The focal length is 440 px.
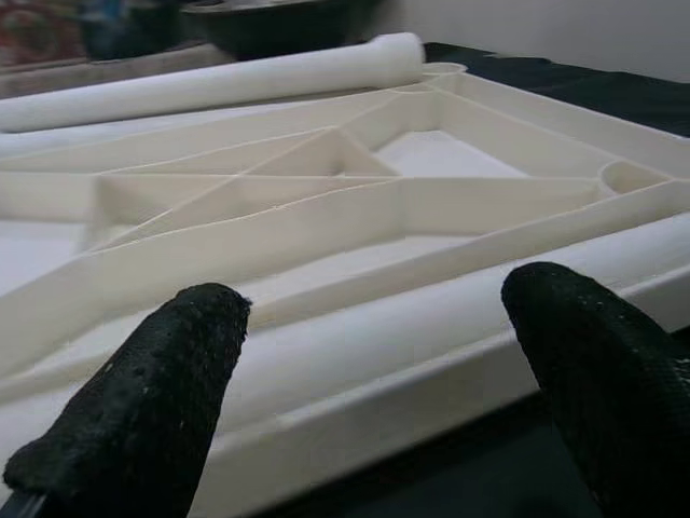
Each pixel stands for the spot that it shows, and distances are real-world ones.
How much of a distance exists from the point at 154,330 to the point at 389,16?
899 mm

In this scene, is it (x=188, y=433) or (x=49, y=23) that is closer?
(x=188, y=433)

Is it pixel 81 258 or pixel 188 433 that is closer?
pixel 188 433

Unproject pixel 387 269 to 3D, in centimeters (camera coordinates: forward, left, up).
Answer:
(14.9, -1.1, -0.4)

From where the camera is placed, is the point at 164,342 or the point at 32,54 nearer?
the point at 164,342

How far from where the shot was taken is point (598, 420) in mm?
69

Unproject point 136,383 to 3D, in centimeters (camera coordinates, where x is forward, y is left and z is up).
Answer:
(6.2, 3.1, -1.8)

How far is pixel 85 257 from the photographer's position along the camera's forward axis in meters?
0.17

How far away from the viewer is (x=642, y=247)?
143mm

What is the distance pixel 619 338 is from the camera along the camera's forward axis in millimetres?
67

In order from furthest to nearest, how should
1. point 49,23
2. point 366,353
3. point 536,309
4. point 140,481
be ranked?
point 49,23
point 366,353
point 536,309
point 140,481

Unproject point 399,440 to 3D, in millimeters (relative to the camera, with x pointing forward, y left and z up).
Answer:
(132, -13, -55)

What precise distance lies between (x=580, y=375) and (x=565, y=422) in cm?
1.1

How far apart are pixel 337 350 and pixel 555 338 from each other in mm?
58

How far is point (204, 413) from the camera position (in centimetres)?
7.6

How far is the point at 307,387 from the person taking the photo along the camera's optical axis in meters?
0.12

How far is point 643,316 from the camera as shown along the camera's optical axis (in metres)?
0.07

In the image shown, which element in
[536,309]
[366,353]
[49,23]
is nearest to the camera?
[536,309]

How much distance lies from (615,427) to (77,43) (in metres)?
1.13

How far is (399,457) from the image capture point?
0.442 ft

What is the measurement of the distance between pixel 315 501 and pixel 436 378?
47 mm

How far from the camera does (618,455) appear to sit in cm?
6.5

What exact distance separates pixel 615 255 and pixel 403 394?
0.08 m
